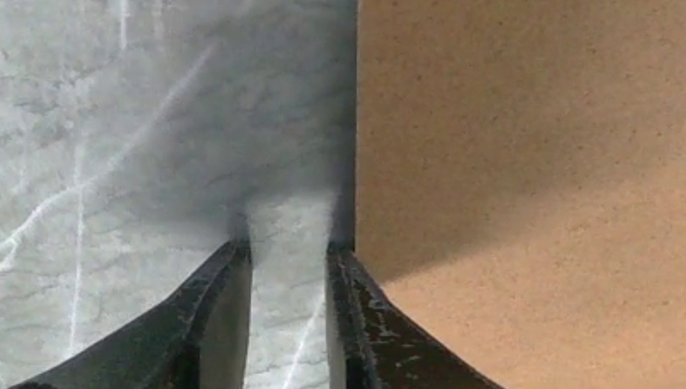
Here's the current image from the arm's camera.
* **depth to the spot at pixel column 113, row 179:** 13.8 cm
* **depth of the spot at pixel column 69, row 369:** 8.4 cm
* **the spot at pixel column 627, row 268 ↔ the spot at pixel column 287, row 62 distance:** 8.0 cm
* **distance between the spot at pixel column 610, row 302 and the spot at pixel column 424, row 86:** 6.6 cm
